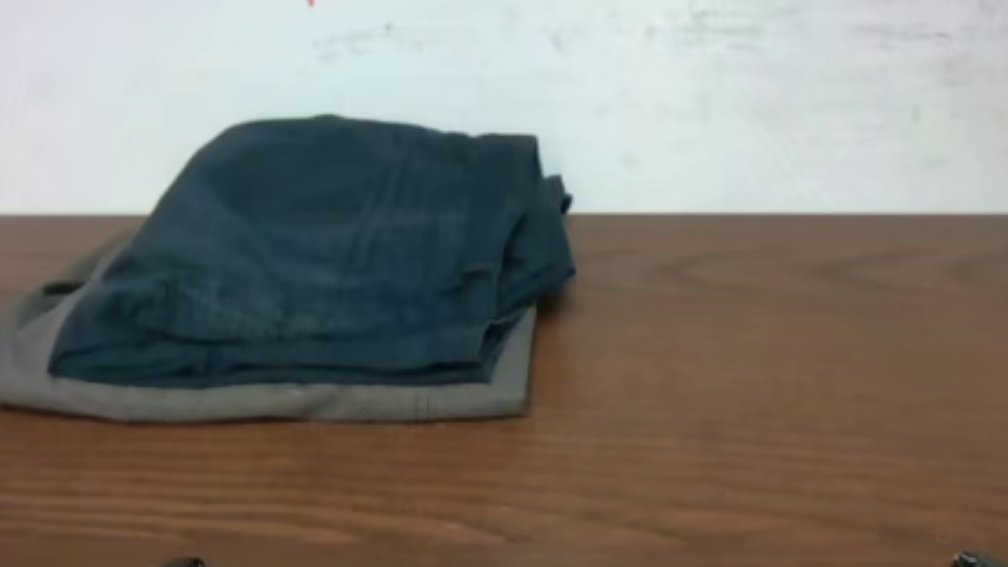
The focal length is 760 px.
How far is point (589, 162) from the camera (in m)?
0.59
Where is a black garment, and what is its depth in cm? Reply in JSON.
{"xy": [346, 253], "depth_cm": 45.1}
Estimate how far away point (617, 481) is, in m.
0.35
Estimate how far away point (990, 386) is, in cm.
41.5
